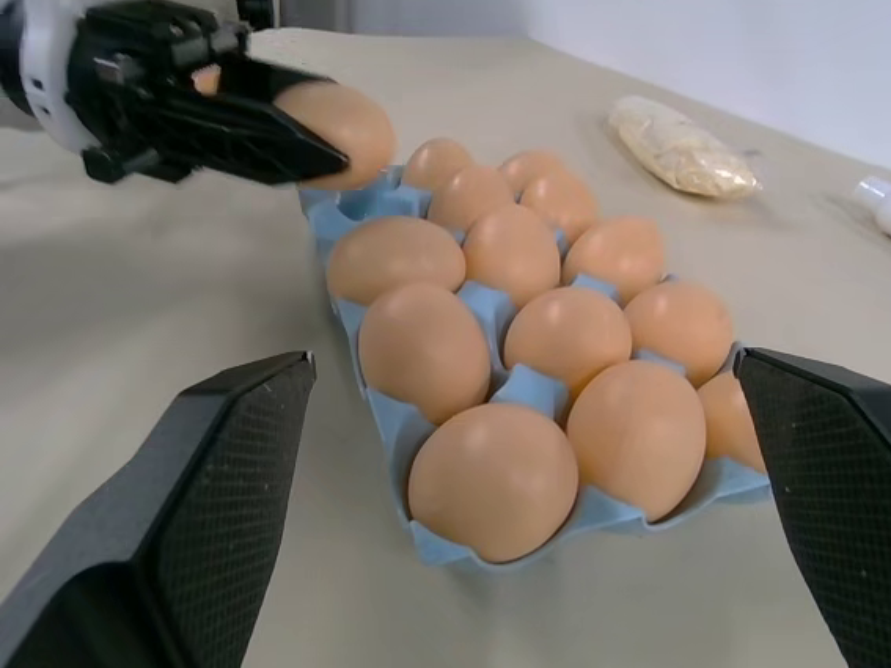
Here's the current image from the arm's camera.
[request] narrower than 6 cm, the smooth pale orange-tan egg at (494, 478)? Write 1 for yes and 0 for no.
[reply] 1
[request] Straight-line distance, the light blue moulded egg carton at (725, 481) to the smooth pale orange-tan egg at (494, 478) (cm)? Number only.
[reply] 6.8
